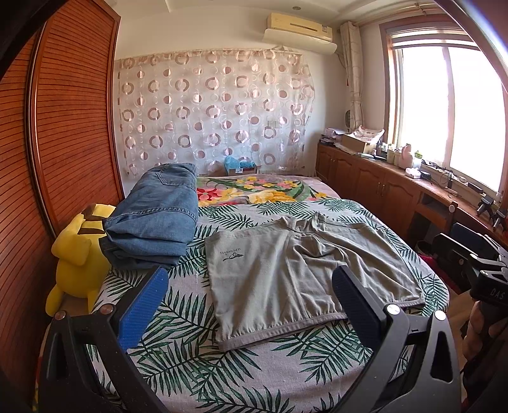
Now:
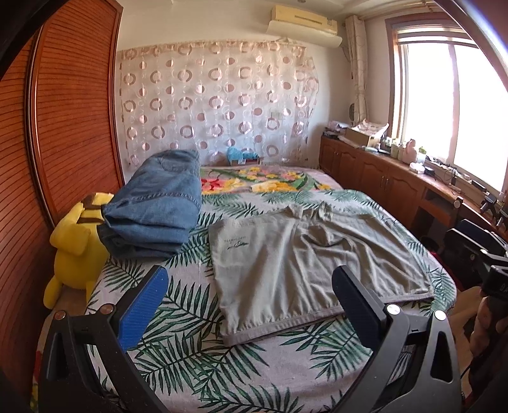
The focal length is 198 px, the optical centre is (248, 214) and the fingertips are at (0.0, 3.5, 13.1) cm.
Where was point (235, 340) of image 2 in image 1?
[229, 346]
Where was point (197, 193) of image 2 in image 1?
[193, 207]
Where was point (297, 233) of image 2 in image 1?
[290, 245]
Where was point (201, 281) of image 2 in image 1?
[198, 292]
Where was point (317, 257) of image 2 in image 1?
[309, 267]
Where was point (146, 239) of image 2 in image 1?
[145, 252]
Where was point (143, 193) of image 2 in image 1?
[142, 208]
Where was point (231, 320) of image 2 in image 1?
[225, 327]
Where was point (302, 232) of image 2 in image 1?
[295, 243]
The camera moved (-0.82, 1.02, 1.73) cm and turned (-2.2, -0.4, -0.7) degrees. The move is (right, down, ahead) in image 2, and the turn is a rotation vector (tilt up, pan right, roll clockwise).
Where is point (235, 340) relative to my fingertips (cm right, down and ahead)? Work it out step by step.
Same point in image 1: (229, 346)
Lens distortion: too large to triangulate
Depth by eye ≈ 17.7 cm
Right of the camera ≈ -1.4 cm
Down from the camera ≈ 13.3 cm
From the fingertips = (right, down, depth) - fingertips = (-1.4, 13.3, 17.7) - (0.0, 3.5, 13.1) = (-1.4, 9.8, 4.6) cm
Between the fingers? no
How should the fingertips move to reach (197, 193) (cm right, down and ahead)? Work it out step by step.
Same point in image 1: (193, 207)
Lens distortion: small
With the camera's turn undone = (193, 207) rotated by (2.2, 0.4, 0.7) degrees = (195, 199)
Shift in y = 199 - 193 = 6 px, too small to triangulate
Depth by eye ≈ 36.0 cm
Right of the camera ≈ -9.7 cm
Down from the camera ≈ -3.8 cm
From the fingertips = (right, down, depth) - fingertips = (-9.7, -3.8, 36.0) - (0.0, 3.5, 13.1) = (-9.7, -7.3, 22.9) cm
Between the fingers? no
